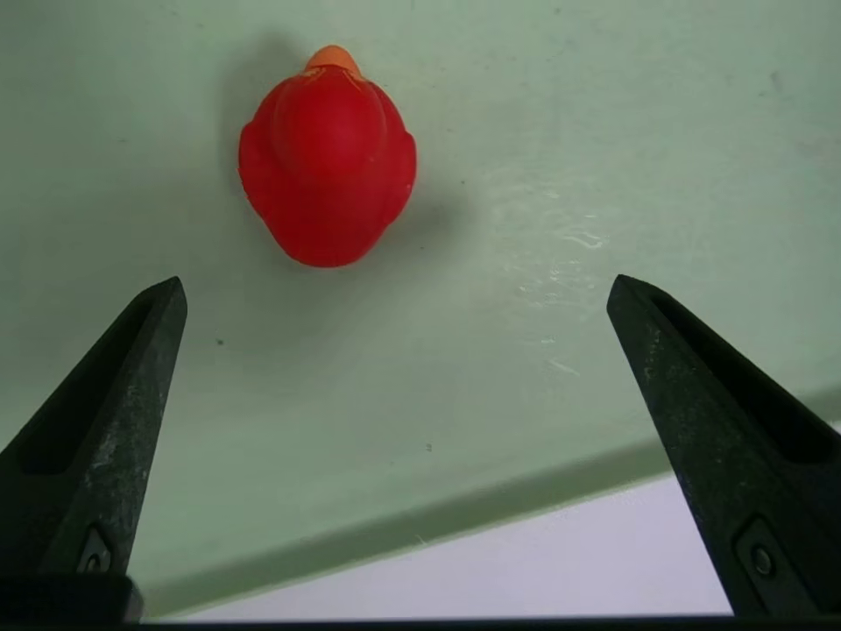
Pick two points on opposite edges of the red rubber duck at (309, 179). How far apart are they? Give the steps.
Actual size ~ 4.5 cm
Edge pixels: (263, 220), (395, 106)
Size in the image = sqrt((395 - 263)**2 + (220 - 106)**2) = 174 px
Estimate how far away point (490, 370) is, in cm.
18.5
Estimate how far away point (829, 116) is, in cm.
16.6
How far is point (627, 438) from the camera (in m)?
0.20
